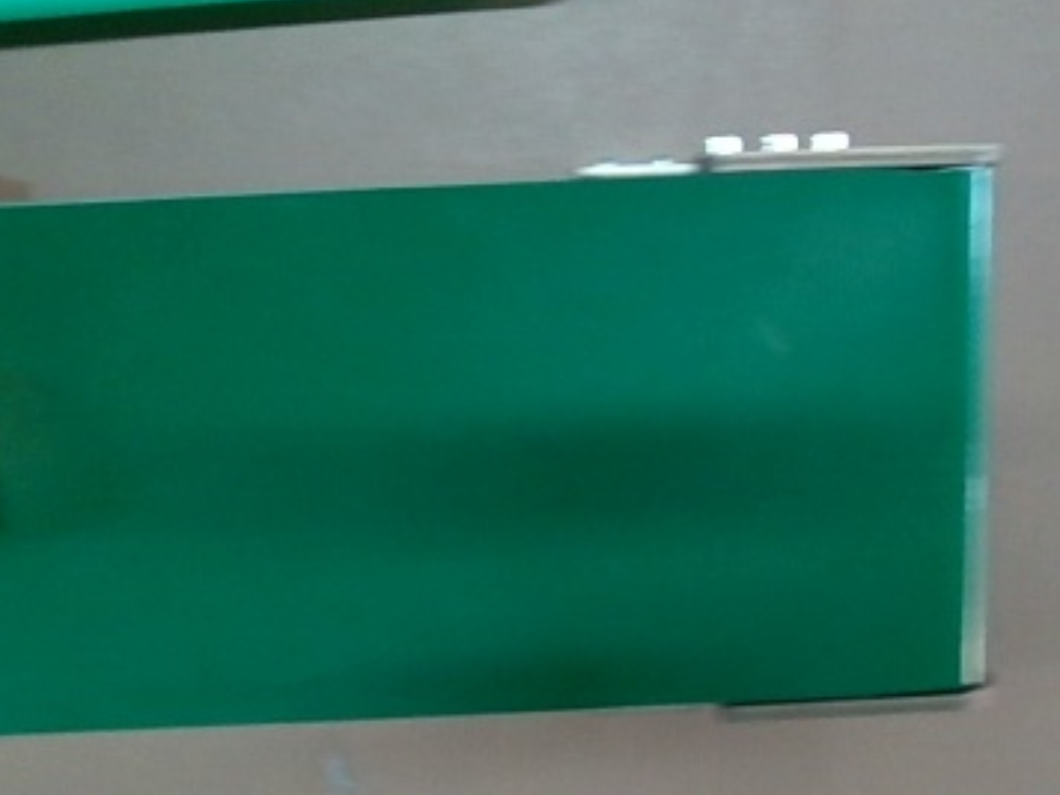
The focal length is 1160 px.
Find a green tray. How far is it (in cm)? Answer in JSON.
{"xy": [558, 442], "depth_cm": 31.7}
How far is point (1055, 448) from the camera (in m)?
0.39
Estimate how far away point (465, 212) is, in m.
0.30
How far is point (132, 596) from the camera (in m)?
0.32
